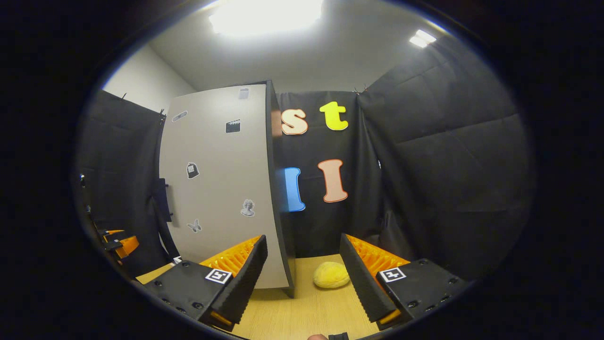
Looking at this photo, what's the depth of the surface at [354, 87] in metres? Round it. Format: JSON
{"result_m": 1.15}

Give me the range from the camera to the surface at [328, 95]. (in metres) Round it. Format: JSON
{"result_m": 1.09}

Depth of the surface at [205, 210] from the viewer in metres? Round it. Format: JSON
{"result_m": 0.37}

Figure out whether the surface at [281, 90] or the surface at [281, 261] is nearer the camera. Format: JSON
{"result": "surface at [281, 261]"}

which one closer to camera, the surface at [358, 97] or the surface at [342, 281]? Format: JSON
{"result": "surface at [342, 281]"}

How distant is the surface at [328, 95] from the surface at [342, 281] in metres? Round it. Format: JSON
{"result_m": 1.40}

